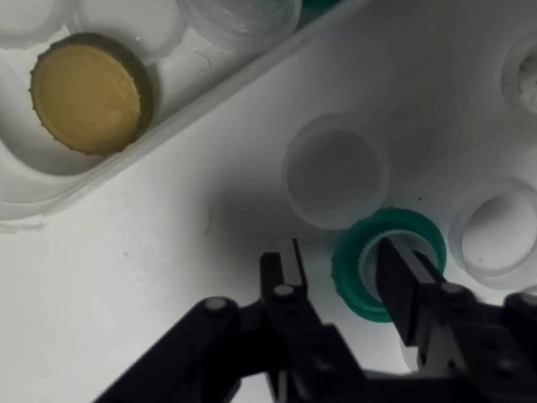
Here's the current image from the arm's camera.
If the arm is centered on the gold cap at [85, 93] and needs to be centered on the white disc, does it move right or left in the camera view? right
Suppose the picture is shown in a mirror. Does the gold cap at [85, 93] then appear on the right? yes
Which image half, right or left, should the arm drop a lid in so it shares a side with the green cap at [356, 259]? right
